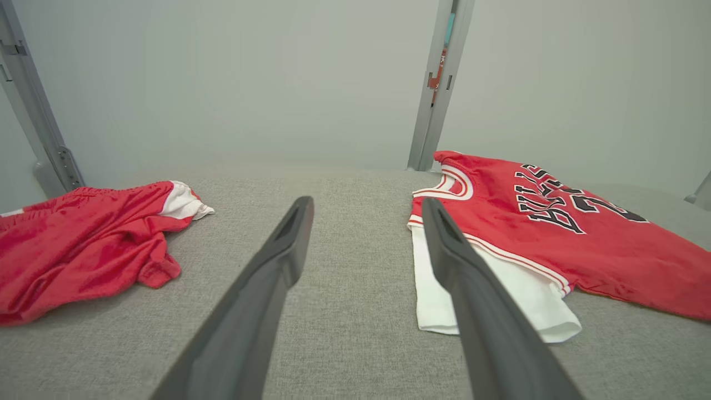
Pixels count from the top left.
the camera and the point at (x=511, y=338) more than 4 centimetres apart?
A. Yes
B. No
A
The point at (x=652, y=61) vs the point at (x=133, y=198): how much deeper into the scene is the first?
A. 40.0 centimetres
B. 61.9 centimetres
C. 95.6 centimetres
A
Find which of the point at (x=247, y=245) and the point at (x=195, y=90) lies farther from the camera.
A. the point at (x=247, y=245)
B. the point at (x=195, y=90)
B
